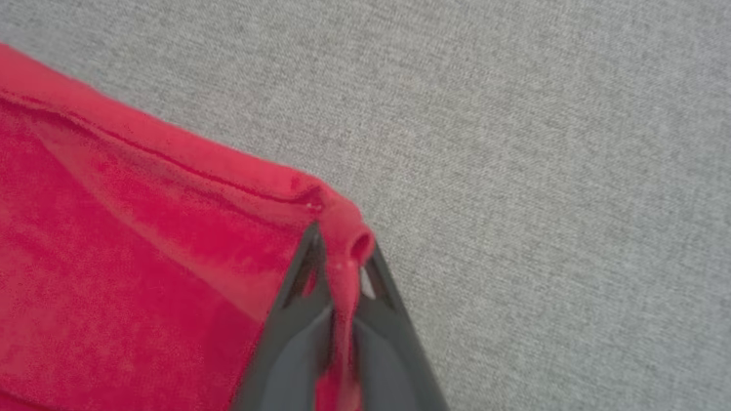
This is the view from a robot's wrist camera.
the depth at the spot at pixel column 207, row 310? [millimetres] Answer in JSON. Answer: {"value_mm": 133}
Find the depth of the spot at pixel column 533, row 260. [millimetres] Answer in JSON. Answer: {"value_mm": 152}
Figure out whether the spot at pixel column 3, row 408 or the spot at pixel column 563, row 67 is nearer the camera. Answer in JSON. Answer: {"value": "spot at pixel column 3, row 408"}
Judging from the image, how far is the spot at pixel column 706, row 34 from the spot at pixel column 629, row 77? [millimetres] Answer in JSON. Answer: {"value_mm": 38}
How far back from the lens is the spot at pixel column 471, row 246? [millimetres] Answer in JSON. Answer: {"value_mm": 150}
